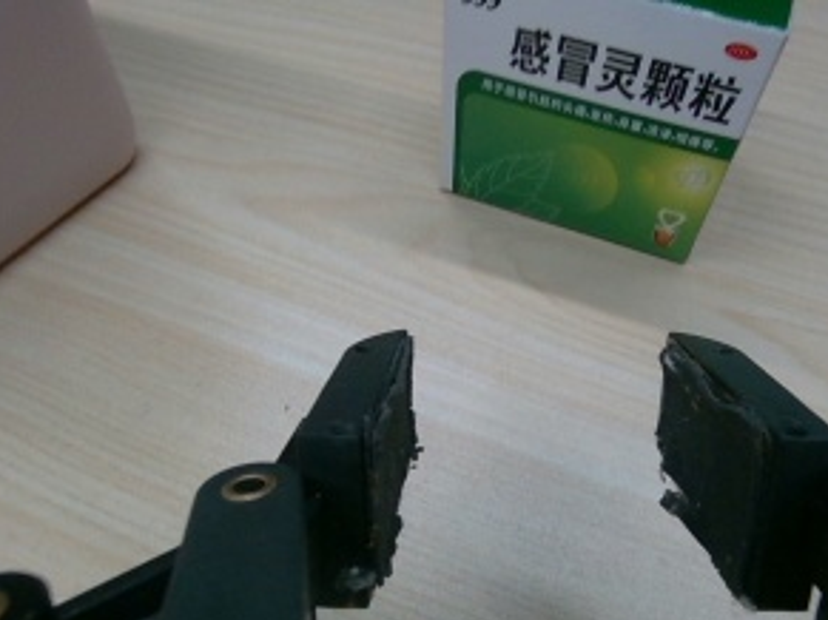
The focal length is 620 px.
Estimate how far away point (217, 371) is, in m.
0.161
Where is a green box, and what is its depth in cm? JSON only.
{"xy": [601, 92], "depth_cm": 16.5}
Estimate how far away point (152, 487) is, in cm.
14.1
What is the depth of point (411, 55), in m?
0.270
